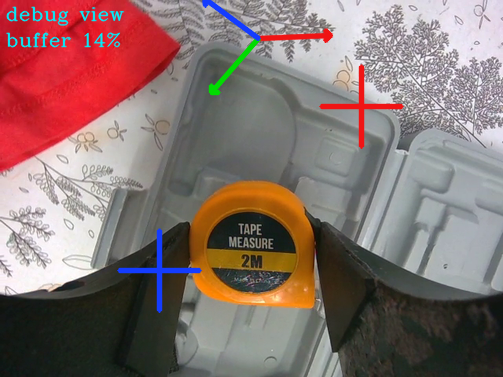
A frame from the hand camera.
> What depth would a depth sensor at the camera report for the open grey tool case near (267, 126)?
About 7.2 inches.
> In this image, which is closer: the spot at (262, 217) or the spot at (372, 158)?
The spot at (262, 217).
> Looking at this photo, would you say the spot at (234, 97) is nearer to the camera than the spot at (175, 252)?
No.
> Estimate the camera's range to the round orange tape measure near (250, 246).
About 5.2 inches.
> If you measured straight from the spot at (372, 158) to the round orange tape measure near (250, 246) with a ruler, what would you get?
About 3.9 inches.
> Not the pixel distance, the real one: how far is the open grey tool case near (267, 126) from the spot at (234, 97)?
About 1.0 inches.
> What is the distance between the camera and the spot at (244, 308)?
About 7.4 inches.
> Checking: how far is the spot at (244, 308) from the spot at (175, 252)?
About 3.4 inches.
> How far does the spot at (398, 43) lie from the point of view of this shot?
About 7.4 inches.
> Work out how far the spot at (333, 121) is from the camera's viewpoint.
About 6.9 inches.
